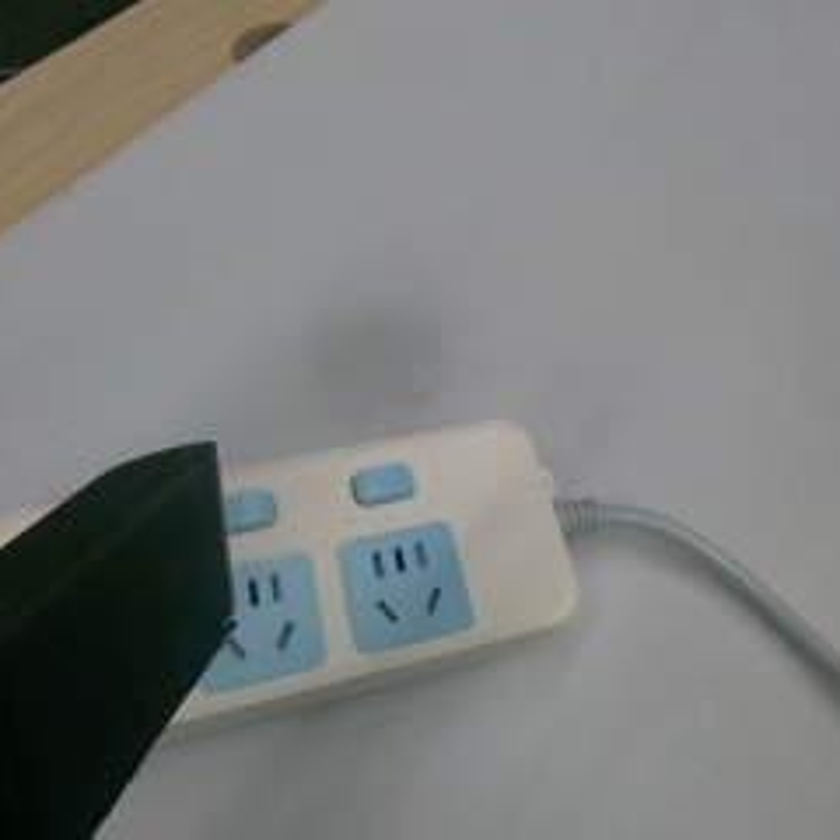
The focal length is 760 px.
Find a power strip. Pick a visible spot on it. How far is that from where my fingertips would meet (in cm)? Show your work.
Where the fingertips would meet: at (576, 470), depth: about 11.4 cm
Power strip: at (393, 537), depth: about 23.0 cm
Forward = object depth - fingertip depth = 23.0 - 11.4 = 11.6 cm
Right of the fingertips: about -4.5 cm
Down from the fingertips: about 2.8 cm
Straight-line distance = sqrt(forward^2 + right^2 + down^2) = sqrt(11.6^2 + (-4.5)^2 + 2.8^2) = 12.8 cm
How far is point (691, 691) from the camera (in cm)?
24.7
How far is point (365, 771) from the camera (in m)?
0.225
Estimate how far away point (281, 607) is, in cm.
21.5
